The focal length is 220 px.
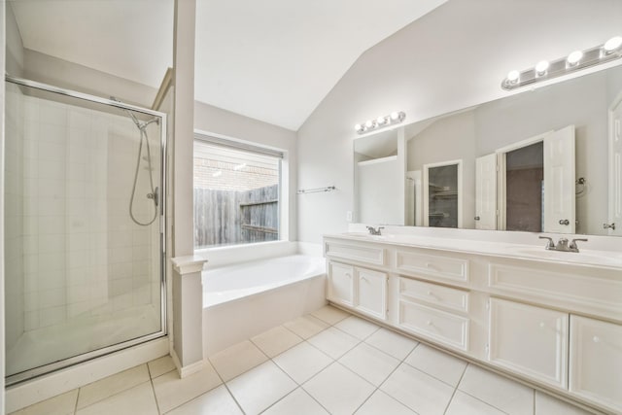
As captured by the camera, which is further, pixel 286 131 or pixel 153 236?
pixel 286 131

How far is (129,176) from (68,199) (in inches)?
15.7

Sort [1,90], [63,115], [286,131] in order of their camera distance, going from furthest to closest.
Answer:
[286,131] → [63,115] → [1,90]

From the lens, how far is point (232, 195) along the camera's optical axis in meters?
2.81

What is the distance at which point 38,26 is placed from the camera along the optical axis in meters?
1.48

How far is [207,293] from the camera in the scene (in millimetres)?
1771

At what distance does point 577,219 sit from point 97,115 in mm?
3464

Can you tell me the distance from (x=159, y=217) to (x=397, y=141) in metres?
2.27

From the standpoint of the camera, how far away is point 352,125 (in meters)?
2.62

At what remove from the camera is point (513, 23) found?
1597 millimetres

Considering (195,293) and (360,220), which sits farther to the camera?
(360,220)

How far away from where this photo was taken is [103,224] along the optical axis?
169 cm

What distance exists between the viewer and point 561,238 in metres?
1.42

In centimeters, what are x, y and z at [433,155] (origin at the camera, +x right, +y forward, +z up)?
(114, 200, 48)

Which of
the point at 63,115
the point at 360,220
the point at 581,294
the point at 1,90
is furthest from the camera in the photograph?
the point at 360,220

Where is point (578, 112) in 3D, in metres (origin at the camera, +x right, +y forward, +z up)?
(1.72, 1.38, 0.61)

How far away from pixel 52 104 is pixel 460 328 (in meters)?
3.21

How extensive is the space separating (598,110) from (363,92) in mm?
1800

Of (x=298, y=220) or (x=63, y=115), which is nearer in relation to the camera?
(x=63, y=115)

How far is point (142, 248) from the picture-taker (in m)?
1.75

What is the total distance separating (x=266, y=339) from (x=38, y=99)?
2.32 meters

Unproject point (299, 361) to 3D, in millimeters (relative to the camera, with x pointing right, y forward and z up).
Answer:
(-77, 1483, -1056)

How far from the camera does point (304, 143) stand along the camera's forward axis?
10.4 feet
